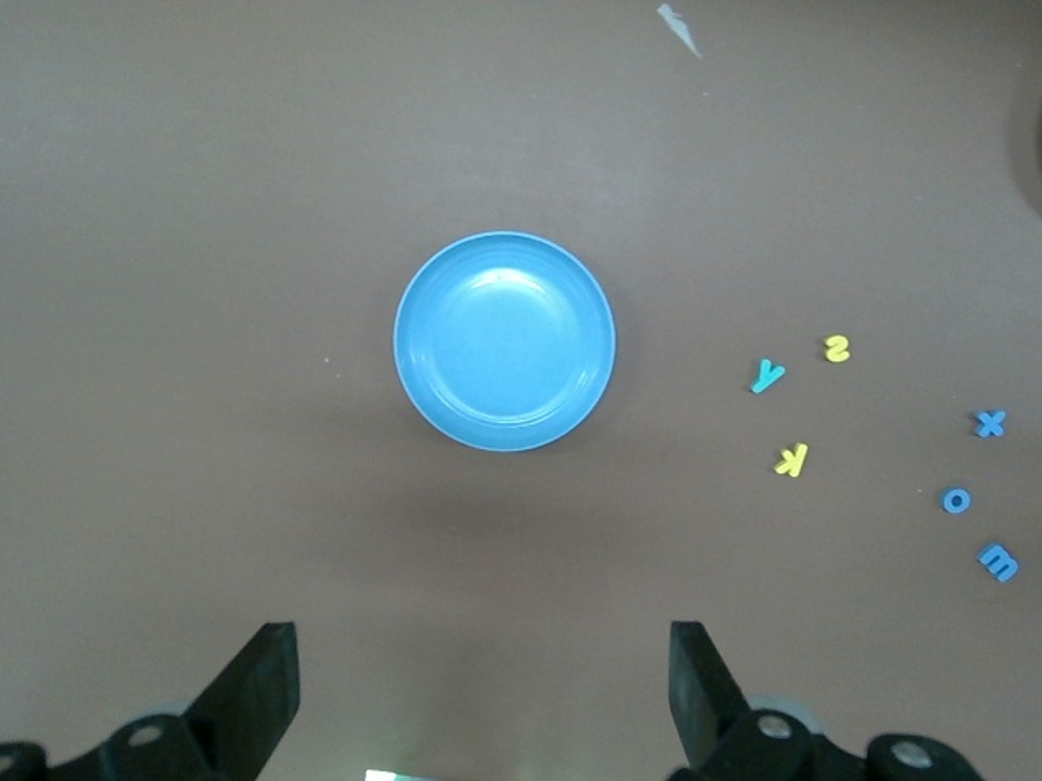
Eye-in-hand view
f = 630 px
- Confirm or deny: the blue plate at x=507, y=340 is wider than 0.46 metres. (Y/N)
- N
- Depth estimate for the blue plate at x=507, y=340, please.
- I'd estimate 0.579 metres.
